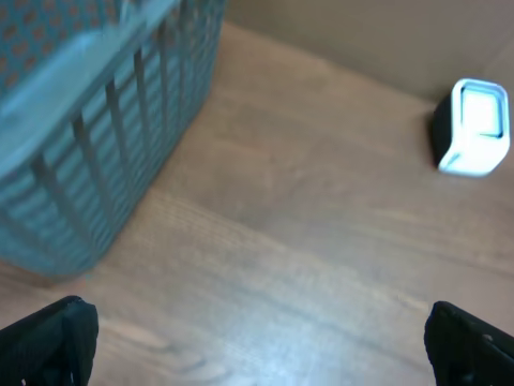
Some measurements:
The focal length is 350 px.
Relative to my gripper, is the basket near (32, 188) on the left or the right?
left

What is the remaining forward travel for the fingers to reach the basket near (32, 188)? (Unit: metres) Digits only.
0.115

